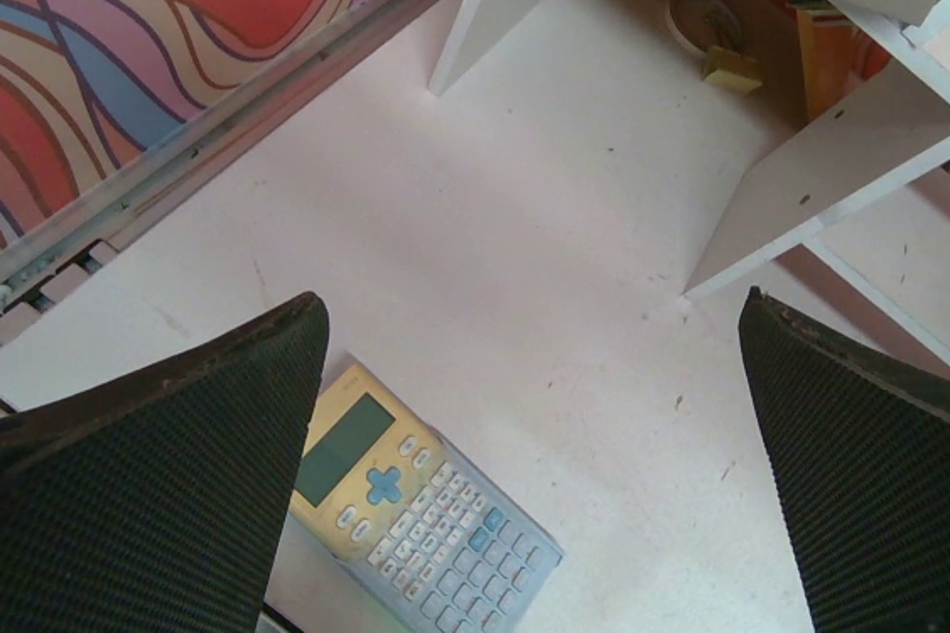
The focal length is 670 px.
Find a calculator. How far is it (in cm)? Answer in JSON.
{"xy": [407, 513], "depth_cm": 34.7}
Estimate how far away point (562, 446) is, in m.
0.41
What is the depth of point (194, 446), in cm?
9.2
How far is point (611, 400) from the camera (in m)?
0.44
